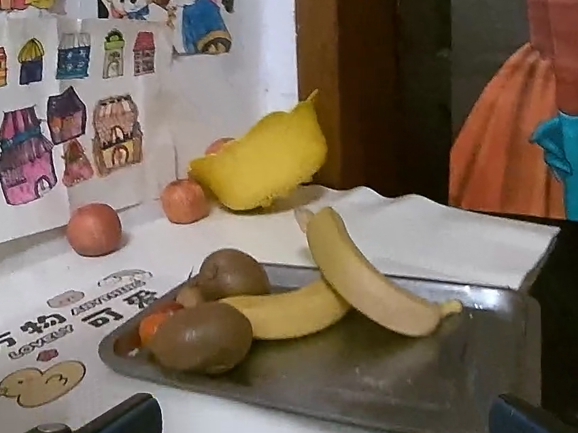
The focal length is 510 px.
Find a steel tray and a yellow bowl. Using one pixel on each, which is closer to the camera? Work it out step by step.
Steel tray: at (387, 372), depth ≈ 33.1 cm
Yellow bowl: at (260, 162), depth ≈ 63.1 cm
Depths: 33.1 < 63.1
Answer: steel tray
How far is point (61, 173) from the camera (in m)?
0.556
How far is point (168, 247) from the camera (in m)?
0.588
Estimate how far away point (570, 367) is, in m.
1.063
